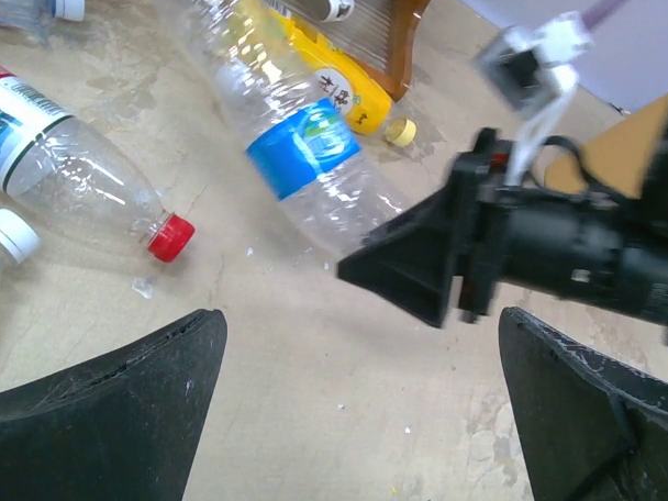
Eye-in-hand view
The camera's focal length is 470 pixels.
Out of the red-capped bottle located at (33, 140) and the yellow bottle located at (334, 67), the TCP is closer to the red-capped bottle.
